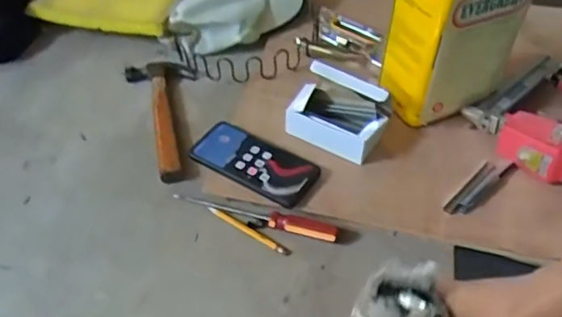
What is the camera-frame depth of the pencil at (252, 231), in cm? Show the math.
Opposite edges: (209, 207), (288, 254)
True size across the view ≈ 11.4 cm
Apparent size = √((288 − 209)² + (254 − 207)²) = 92 px
Focal length ≈ 570 px
Distance = focal length × true size / apparent size = 570 × 11.4 / 92 = 70.6 cm
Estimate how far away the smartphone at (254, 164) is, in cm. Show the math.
Opposite edges: (202, 137), (308, 190)
True size across the view ≈ 15.6 cm
Apparent size = √((308 − 202)² + (190 − 137)²) = 119 px
Distance = focal length × true size / apparent size = 570 × 15.6 / 119 = 74.7 cm
